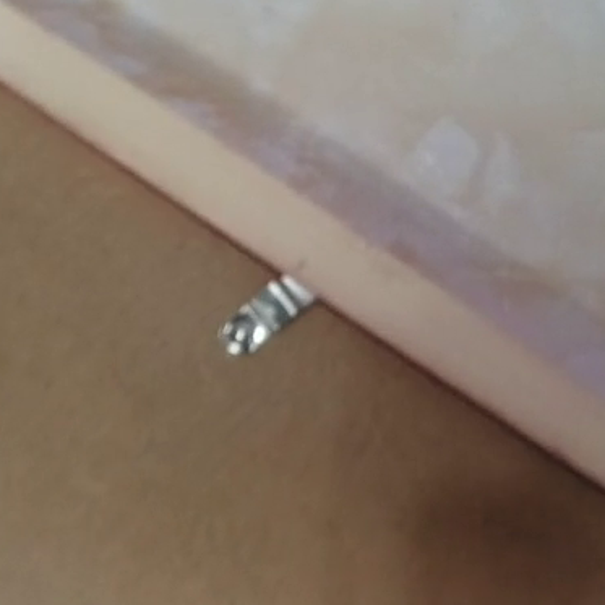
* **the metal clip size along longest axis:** 2 cm
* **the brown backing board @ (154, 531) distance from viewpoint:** 15 cm
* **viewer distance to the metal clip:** 16 cm
